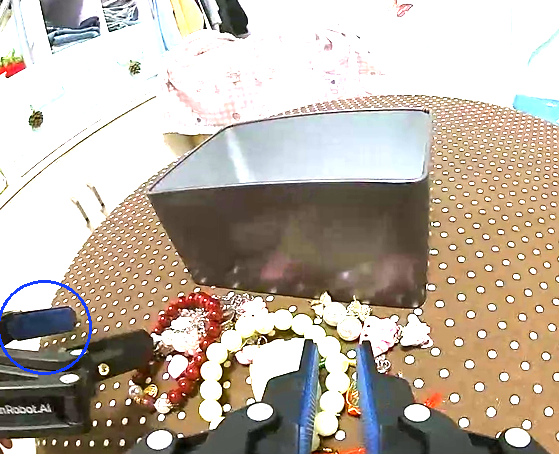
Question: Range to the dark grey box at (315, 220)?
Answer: Roughly 5 inches from the viewpoint.

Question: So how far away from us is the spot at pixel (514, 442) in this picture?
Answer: The depth is 2 inches.

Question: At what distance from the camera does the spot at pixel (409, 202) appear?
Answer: Around 4 inches.

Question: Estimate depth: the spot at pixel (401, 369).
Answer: About 5 inches.

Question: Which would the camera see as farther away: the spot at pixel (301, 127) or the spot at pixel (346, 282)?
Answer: The spot at pixel (301, 127) is deeper.

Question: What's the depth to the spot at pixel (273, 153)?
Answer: It's 8 inches away.

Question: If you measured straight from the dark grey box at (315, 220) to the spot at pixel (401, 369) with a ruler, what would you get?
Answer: 3 inches

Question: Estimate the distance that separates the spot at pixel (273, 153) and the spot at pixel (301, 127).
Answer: About 1 inch.

